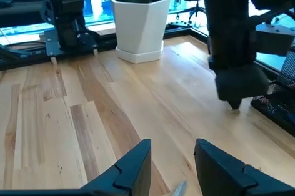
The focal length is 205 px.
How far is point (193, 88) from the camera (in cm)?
42.2
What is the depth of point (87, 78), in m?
0.455
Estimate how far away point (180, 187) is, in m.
0.250
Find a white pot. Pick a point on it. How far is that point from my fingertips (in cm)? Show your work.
Where the fingertips would meet: at (176, 147), depth: about 10.9 cm
White pot: at (139, 28), depth: about 45.1 cm
Forward = object depth - fingertip depth = 45.1 - 10.9 = 34.2 cm
Right of the fingertips: about -4.8 cm
Down from the fingertips: about -20.7 cm
Distance = sqrt(forward^2 + right^2 + down^2) = sqrt(34.2^2 + (-4.8)^2 + (-20.7)^2) = 40.3 cm
